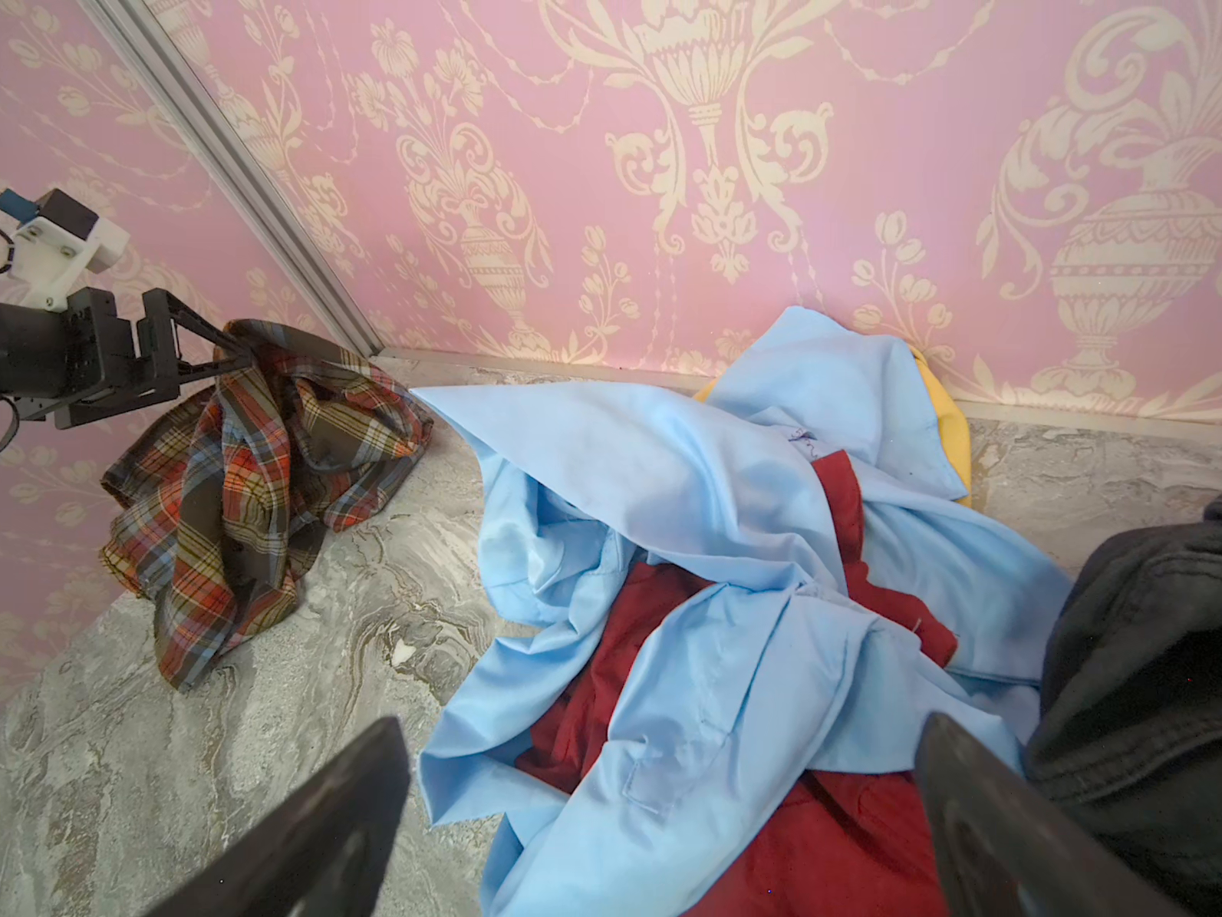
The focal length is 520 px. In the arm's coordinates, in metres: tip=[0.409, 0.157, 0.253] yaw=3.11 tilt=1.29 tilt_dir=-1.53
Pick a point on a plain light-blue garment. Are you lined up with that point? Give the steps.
Plain light-blue garment: pixel (713, 495)
Spot straight below the gripper: (749, 903)
Error right in the image ≈ 0.008 m, ignoring height (the point only appears left of the landing spot because of the viewpoint)
Error up in the image ≈ 0.157 m
Image right, in the arm's axes = (cos(yaw), sin(yaw)) = (cos(3.11), sin(3.11)) = (-1.000, 0.032)
Image up, in the arm's axes = (-sin(yaw), cos(yaw)) = (-0.032, -1.000)
Move = error right * image right + error up * image up = 0.008 * (-1.000, 0.032) + 0.157 * (-0.032, -1.000) = (-0.013, -0.157) m
New position = tip + move = (0.409, 0.157) + (-0.013, -0.157) = (0.396, 0.000) m
Length of the move = sqrt((-0.013)^2 + (-0.157)^2) = 0.158 m
Lined up (within 0.02 m)? 0.158 >= 0.02, so no
